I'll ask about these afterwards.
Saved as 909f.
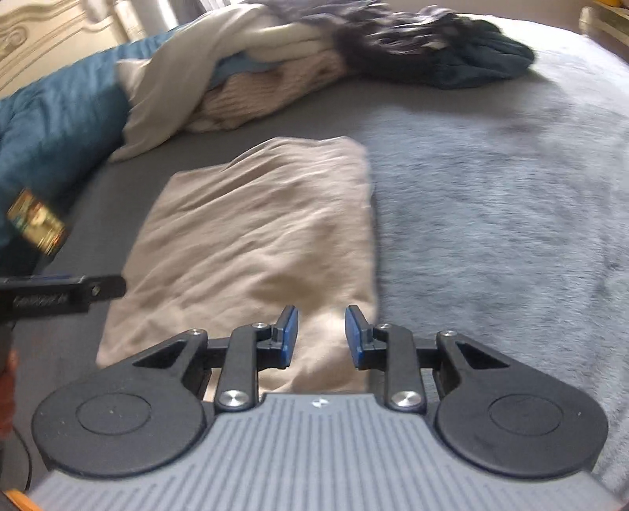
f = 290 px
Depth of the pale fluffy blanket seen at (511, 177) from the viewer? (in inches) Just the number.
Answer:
9.7
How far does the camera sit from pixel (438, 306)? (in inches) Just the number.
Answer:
7.9
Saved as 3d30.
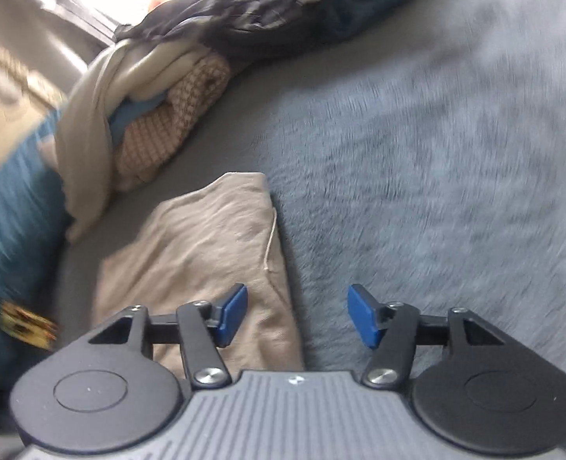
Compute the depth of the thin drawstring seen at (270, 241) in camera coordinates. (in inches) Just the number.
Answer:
7.5
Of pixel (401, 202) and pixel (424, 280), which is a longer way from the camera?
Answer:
pixel (401, 202)
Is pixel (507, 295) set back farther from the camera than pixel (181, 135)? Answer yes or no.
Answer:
no
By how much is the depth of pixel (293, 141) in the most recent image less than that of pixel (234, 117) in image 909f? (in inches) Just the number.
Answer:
6.2
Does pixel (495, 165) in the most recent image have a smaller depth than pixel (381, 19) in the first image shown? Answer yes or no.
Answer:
yes
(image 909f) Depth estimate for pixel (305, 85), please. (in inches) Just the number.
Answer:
15.4
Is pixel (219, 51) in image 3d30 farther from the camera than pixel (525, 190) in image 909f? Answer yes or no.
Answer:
yes
